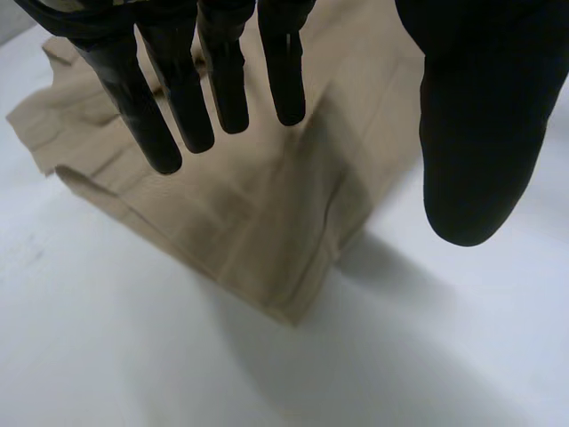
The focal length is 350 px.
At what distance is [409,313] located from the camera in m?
0.271

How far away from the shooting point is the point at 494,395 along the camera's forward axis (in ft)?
0.775

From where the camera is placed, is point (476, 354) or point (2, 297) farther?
point (2, 297)

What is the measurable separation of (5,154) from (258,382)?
0.431 meters

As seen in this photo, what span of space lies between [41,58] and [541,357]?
2.427 ft

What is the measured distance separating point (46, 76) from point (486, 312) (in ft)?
2.112

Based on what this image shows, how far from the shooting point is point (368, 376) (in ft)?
0.833

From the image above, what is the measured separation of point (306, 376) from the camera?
26.1cm

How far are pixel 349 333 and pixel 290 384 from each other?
5.9 centimetres

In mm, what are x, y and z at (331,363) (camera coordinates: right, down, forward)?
(35, 111, 263)

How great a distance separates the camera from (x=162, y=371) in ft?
0.920

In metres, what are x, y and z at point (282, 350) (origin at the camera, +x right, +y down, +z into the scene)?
(-0.002, 0.105, 0.273)

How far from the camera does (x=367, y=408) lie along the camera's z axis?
0.799ft

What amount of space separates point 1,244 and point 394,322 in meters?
0.403

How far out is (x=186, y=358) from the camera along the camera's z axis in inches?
11.10

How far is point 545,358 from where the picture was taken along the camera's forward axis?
243mm

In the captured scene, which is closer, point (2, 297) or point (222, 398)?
point (222, 398)

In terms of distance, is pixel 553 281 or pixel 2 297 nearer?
pixel 553 281

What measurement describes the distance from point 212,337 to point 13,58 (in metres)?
0.606

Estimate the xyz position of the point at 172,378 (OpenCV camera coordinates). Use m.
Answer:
(-0.090, 0.129, 0.277)

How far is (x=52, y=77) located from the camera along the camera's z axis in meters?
0.516
